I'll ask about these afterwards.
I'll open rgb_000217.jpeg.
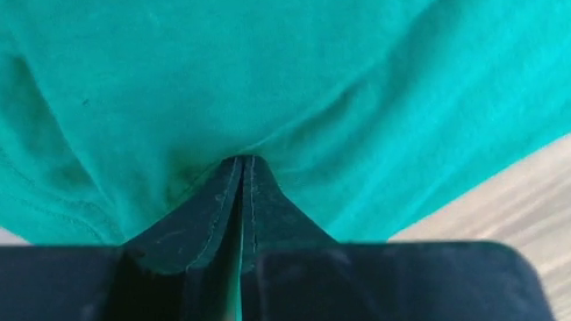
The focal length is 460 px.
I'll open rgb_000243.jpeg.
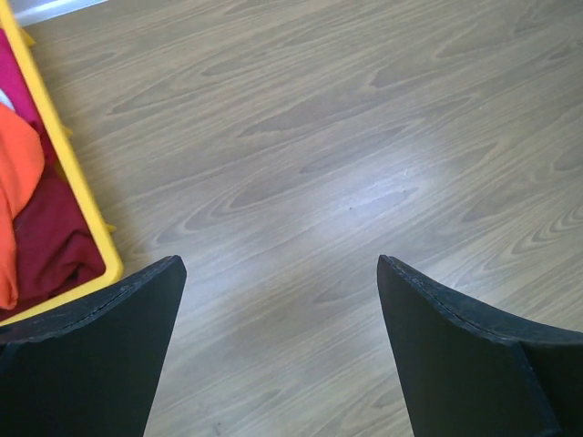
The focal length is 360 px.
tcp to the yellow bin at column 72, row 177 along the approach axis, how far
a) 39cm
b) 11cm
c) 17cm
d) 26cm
c

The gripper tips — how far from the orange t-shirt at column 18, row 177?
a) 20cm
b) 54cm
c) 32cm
c

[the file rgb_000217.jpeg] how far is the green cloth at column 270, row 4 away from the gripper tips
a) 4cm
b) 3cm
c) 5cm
c

